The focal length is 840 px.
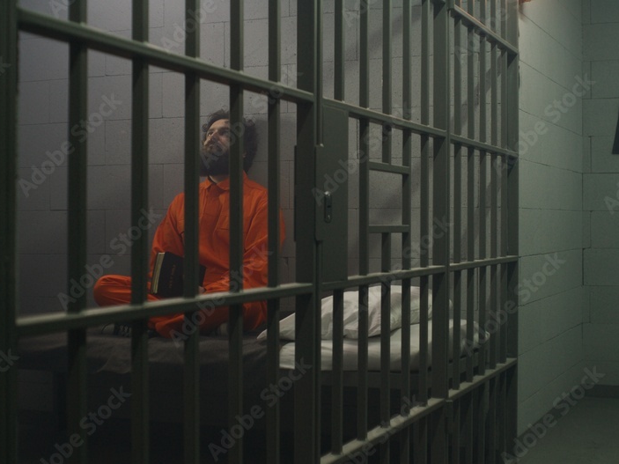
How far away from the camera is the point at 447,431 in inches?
102

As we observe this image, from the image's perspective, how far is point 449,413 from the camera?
2602 millimetres

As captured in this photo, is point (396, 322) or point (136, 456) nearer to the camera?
point (136, 456)

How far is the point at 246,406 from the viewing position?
3301mm

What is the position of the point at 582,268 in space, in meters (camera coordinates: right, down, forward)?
(1.55, 0.20, 4.77)

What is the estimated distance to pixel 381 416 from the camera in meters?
2.16

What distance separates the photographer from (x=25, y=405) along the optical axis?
14.1ft

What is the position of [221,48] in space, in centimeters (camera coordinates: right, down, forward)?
(-42, -87, 398)

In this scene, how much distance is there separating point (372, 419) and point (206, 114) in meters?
1.70

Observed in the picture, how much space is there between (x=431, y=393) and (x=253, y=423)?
106 cm

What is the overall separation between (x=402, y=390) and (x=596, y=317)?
9.32 ft

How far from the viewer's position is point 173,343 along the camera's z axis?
328 cm

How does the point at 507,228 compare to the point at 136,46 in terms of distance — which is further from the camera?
the point at 507,228

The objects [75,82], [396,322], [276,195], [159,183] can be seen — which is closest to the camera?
[75,82]

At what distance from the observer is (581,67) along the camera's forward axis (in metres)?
4.76

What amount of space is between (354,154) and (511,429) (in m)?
1.31

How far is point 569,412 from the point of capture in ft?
14.1

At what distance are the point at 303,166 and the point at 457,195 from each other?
1176 millimetres

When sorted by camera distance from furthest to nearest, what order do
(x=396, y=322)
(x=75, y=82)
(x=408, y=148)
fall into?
1. (x=396, y=322)
2. (x=408, y=148)
3. (x=75, y=82)

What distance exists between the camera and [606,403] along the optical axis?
4565 mm

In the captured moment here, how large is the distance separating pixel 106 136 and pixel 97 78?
0.97 feet

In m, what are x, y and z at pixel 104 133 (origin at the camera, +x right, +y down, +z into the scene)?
(-1.03, -0.49, 4.18)

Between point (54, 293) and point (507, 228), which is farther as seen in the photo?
point (54, 293)
